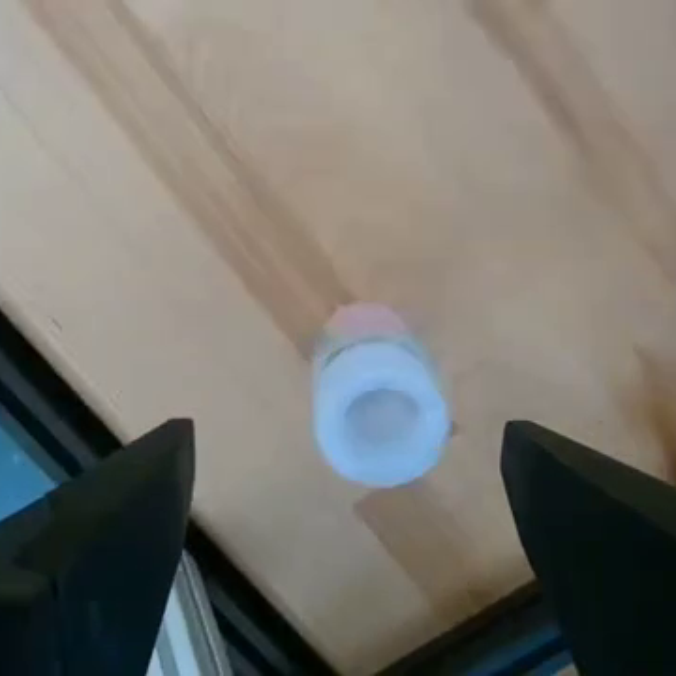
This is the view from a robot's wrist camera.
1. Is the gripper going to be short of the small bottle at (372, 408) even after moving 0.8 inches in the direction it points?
Yes
